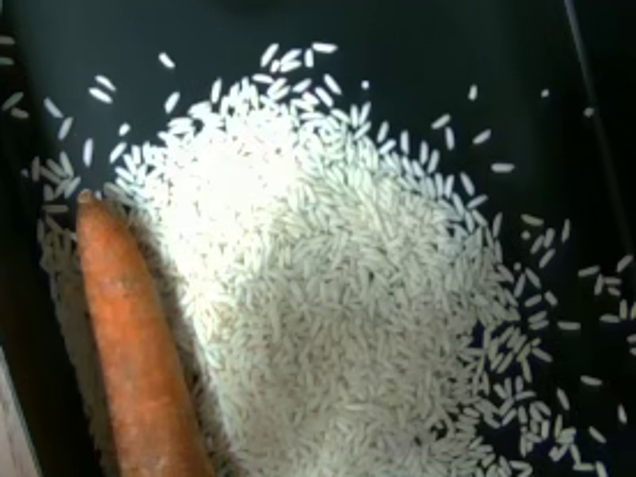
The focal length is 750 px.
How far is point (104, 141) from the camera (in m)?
0.204
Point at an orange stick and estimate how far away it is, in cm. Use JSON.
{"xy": [169, 468], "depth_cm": 18.9}
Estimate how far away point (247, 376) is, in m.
0.209
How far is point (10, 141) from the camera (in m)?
0.202
